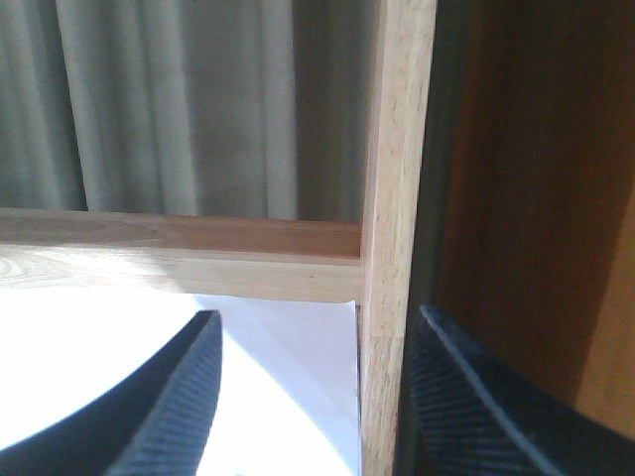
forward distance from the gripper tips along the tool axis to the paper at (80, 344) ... 0.198 m
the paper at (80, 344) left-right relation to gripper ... Left
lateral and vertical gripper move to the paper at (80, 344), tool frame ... Left 0.165 m, then down 0.137 m
